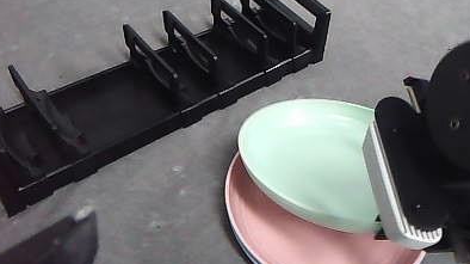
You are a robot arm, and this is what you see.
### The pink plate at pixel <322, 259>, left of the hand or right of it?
For the pink plate at pixel <322, 259>, it's right.

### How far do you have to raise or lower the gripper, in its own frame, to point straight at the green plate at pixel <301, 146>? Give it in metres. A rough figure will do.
Shift 0.18 m down.

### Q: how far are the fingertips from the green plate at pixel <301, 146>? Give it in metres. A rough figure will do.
My estimate: 0.43 m.

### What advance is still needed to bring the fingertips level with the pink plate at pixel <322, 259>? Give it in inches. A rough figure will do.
I'd say 12 in.

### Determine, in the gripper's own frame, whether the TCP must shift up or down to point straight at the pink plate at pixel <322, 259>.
It's down in the gripper's frame.

